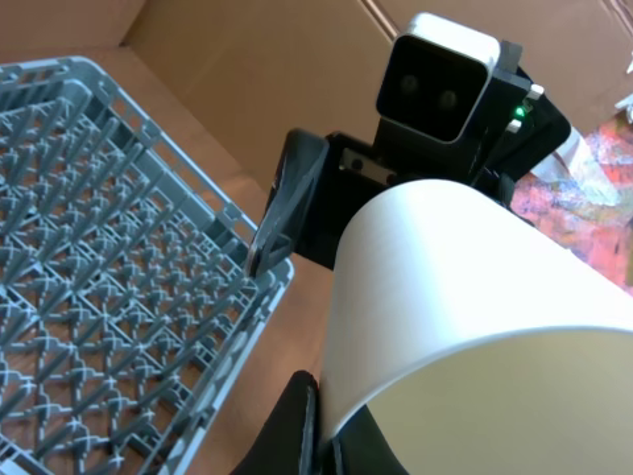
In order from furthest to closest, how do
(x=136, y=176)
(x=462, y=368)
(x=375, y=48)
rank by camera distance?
(x=375, y=48)
(x=136, y=176)
(x=462, y=368)

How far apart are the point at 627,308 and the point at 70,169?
715mm

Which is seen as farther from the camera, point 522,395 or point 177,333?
point 177,333

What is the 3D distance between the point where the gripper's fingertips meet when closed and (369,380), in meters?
0.03

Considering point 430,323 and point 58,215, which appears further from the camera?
point 58,215

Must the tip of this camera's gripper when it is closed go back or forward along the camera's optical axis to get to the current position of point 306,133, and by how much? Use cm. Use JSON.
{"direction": "forward", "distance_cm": 10.8}

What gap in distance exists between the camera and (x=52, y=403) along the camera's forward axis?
18.18 inches

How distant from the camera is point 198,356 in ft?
2.03

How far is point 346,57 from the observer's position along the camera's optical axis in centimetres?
86.6

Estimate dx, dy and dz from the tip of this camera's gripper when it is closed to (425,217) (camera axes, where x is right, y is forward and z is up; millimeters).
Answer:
(26, 9, 39)

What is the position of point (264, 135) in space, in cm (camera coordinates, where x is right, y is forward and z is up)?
(-11.9, 98.2, 23.4)

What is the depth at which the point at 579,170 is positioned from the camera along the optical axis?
0.85 meters

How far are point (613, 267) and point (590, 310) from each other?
1.05 metres

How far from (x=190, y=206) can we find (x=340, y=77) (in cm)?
40.9

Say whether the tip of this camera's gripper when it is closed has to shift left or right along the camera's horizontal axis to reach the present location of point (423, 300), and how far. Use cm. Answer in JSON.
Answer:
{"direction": "right", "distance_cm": 1.8}

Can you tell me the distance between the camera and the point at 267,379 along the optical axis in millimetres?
709

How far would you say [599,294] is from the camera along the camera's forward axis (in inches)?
2.61

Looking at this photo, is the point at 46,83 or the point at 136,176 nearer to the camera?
the point at 46,83

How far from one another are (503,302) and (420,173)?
170mm

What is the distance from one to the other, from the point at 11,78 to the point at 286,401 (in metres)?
0.69

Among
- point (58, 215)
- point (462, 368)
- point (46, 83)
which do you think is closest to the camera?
point (462, 368)

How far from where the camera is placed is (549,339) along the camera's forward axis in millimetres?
104

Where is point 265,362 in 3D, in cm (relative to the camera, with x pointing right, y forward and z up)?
(-8.6, 73.0, -21.2)

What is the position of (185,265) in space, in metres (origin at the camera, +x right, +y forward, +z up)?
(-0.214, 0.703, -0.046)

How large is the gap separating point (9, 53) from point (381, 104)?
766mm

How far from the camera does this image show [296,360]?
2.567ft

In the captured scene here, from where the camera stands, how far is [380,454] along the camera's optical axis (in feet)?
0.20
